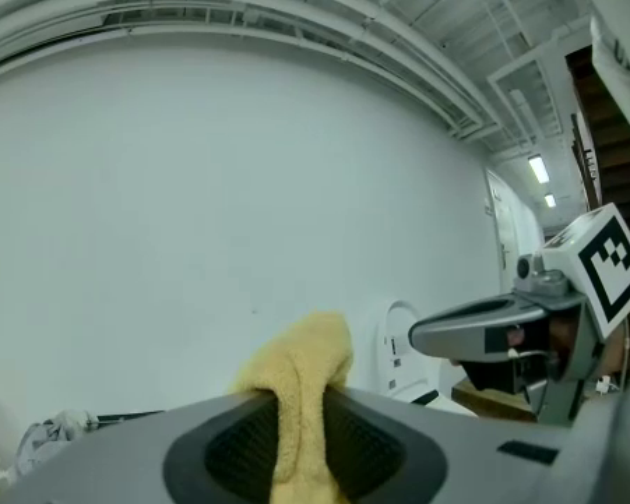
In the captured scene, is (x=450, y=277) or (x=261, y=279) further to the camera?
(x=450, y=277)

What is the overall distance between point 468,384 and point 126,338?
84.67 inches

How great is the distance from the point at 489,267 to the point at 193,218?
248.0 cm

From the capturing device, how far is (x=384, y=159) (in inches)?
48.16

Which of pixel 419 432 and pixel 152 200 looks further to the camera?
pixel 152 200

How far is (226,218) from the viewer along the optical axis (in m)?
0.75

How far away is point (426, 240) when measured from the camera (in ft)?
4.24

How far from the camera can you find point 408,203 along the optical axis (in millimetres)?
1258

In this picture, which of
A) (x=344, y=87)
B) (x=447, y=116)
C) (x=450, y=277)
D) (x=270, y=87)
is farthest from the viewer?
(x=447, y=116)

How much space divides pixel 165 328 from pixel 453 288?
1.73 metres

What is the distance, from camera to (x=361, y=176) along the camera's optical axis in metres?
1.10

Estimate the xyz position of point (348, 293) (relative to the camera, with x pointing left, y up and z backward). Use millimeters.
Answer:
(-155, -190, -945)

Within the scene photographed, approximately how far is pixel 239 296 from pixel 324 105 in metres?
1.10

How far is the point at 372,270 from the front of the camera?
3.382ft

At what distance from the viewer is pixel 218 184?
2.489 ft

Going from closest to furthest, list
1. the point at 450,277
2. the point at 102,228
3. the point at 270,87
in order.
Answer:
the point at 102,228, the point at 270,87, the point at 450,277

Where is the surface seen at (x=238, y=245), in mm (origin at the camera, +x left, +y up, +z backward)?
(286, 30, -758)

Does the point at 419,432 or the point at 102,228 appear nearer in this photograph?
the point at 419,432

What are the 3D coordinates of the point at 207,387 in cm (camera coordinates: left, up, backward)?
(38.9, -48.9, -61.0)

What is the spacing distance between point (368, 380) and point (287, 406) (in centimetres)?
105.5

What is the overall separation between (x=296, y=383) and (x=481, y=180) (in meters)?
2.86

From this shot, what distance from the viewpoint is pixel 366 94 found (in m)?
1.29

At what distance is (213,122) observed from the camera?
0.79 metres
